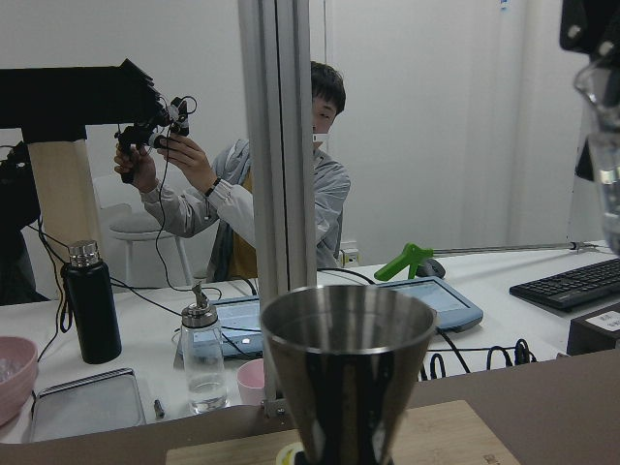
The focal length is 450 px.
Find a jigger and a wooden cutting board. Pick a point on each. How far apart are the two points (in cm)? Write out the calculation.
Jigger: at (339, 399), depth ≈ 13.9 cm
Wooden cutting board: at (447, 433), depth ≈ 46.5 cm
Gap in the image plane ≈ 20.3 cm
Depth gap = 46.5 - 13.9 = 32.6 cm
Total distance = sqrt(gap in the image plane^2 + depth gap^2) = sqrt(20.3^2 + 32.6^2) = 38.4 cm
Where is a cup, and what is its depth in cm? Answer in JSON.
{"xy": [250, 375], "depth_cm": 66.4}
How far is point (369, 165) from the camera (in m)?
2.54
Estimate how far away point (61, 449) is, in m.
0.48
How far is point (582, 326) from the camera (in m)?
0.78
